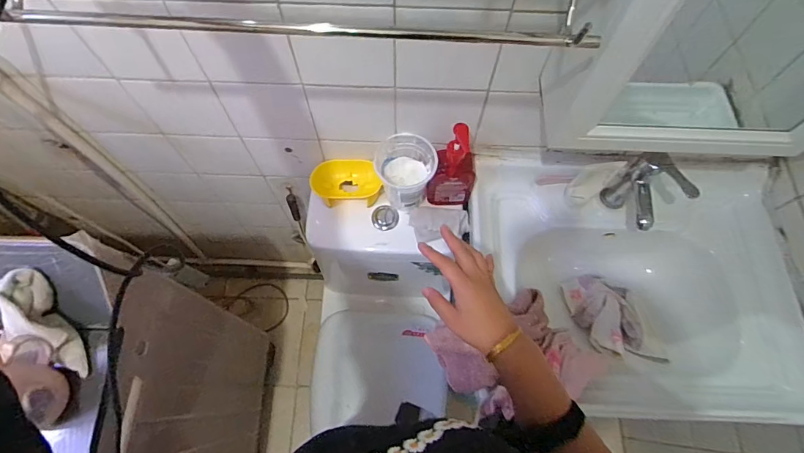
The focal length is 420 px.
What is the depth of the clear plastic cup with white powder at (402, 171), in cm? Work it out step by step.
Edges: (406, 132), (406, 210)
Real size ≈ 15.5 cm
Apparent size = 210 - 132 = 78 px
Distance = focal length × real size / apparent size = 420 × 15.5 / 78 = 83.5 cm
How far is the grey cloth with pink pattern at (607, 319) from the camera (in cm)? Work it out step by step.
Edges: (584, 275), (619, 354)
Real size ≈ 18.4 cm
Apparent size = √((619 - 584)² + (354 - 275)²) = 86 px
Distance = focal length × real size / apparent size = 420 × 18.4 / 86 = 89.9 cm
